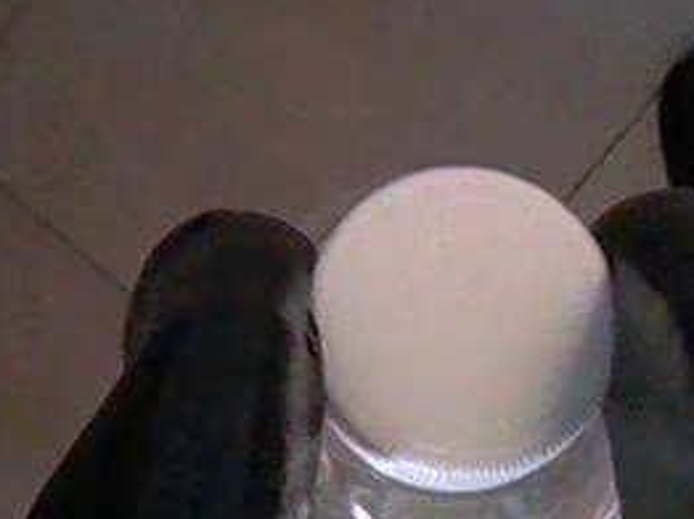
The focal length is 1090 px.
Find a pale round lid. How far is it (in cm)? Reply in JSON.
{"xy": [462, 297], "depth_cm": 9.2}
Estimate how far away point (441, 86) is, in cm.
64.4
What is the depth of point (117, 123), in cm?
71.0
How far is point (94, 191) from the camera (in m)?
0.729
